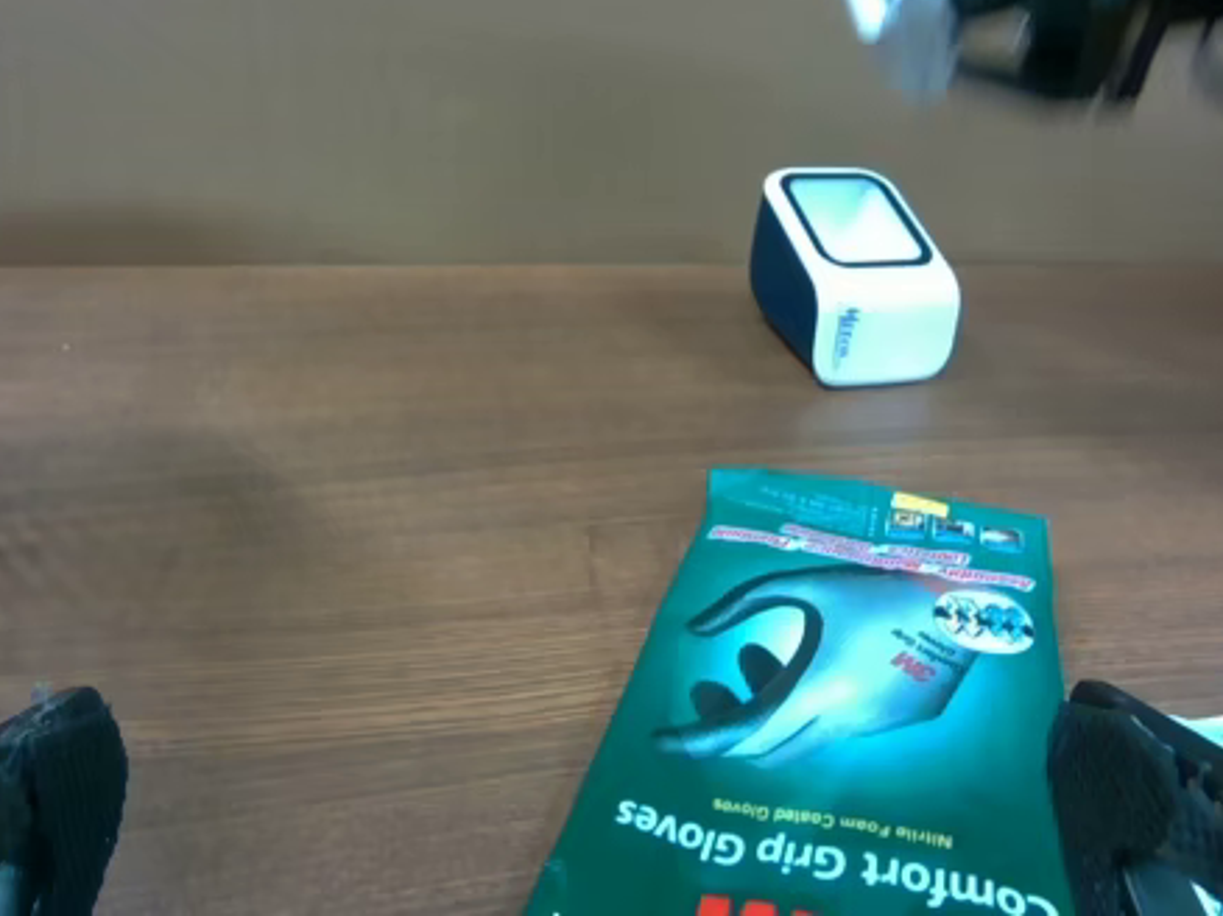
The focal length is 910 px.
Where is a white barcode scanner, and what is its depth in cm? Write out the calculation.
Position in the image: (853, 277)
Edges: (752, 277), (953, 277)
Apparent size = 953 - 752 = 201 px
Physical size: about 11.3 cm
Depth = focal length * physical size / apparent size = 910 * 11.3 / 201 = 51.2 cm
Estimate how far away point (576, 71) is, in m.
0.555
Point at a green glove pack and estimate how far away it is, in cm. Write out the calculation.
Position in the image: (816, 786)
Edges: (624, 692), (1059, 692)
Apparent size = 1059 - 624 = 435 px
Physical size: about 13.4 cm
Depth = focal length * physical size / apparent size = 910 * 13.4 / 435 = 28.0 cm
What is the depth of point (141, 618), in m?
0.321
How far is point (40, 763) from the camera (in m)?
0.079
